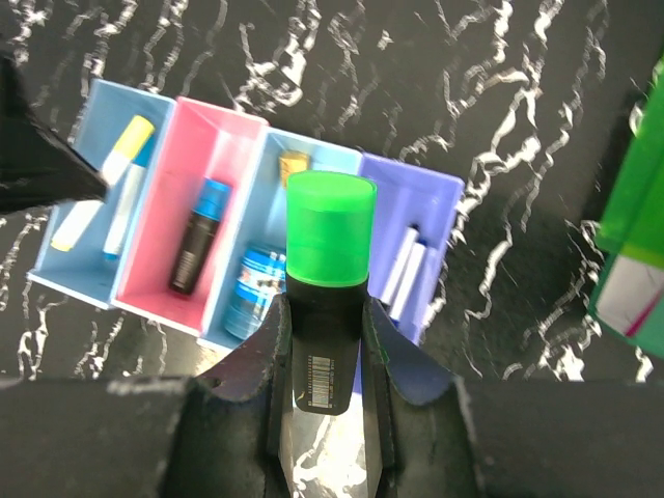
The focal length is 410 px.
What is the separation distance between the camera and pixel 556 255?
0.34 meters

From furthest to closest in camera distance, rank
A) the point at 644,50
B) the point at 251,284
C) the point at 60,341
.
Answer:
the point at 60,341, the point at 644,50, the point at 251,284

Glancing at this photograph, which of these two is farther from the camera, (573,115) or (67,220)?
(573,115)

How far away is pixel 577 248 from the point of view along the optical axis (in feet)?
1.11

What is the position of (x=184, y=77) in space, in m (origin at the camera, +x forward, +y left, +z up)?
(0.386, 0.145, 0.169)

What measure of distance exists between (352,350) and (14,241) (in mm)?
420

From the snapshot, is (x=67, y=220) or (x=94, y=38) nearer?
(x=67, y=220)

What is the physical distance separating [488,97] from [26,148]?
341mm

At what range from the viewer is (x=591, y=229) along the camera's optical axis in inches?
13.26

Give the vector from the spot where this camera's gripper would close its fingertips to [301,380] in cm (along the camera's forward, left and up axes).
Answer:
(0.4, 1.1, -2.9)

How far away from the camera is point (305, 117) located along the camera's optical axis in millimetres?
370

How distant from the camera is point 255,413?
7.1 centimetres

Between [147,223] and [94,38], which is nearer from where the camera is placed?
[147,223]

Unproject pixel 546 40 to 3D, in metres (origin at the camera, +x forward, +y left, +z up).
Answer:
(0.346, -0.181, 0.183)

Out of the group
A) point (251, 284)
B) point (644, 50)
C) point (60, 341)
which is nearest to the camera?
point (251, 284)

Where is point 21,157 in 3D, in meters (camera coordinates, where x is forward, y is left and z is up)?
(0.232, 0.182, 0.056)

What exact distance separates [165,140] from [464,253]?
25.8cm

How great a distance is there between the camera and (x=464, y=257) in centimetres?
34.9

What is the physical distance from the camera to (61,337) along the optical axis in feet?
1.29

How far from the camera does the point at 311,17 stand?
37.2cm

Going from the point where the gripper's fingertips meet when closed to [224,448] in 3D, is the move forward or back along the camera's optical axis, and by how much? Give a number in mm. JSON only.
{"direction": "back", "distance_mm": 95}

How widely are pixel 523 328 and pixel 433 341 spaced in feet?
0.25

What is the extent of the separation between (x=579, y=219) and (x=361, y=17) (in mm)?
261

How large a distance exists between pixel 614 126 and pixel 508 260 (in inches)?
5.63

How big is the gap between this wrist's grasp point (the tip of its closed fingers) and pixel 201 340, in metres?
0.18

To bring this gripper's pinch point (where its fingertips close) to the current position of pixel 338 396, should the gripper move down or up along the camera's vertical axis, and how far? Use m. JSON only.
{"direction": "down", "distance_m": 0.037}

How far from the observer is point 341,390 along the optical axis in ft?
0.52
